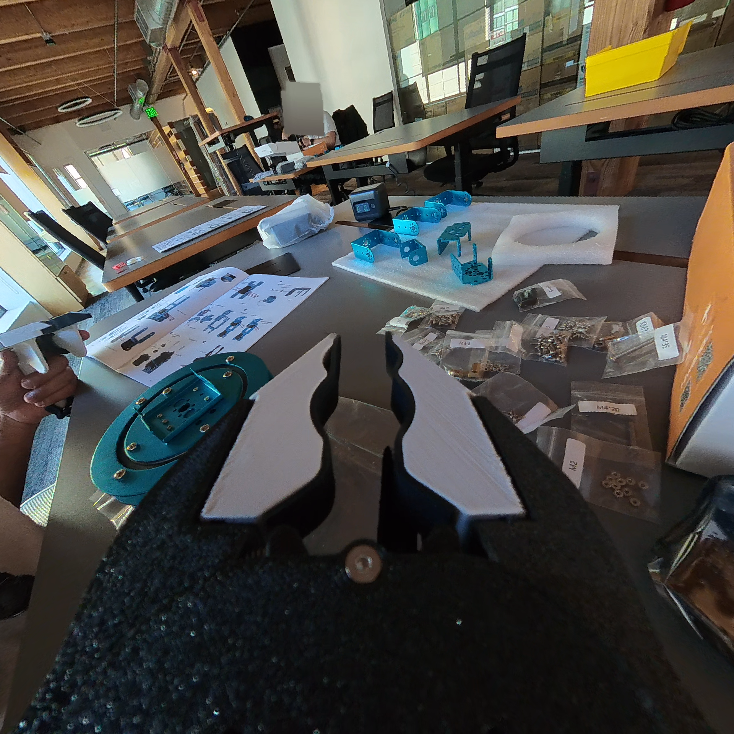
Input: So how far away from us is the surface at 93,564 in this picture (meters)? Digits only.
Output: 0.226
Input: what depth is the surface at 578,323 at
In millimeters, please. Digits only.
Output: 269
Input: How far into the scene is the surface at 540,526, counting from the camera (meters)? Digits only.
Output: 0.060
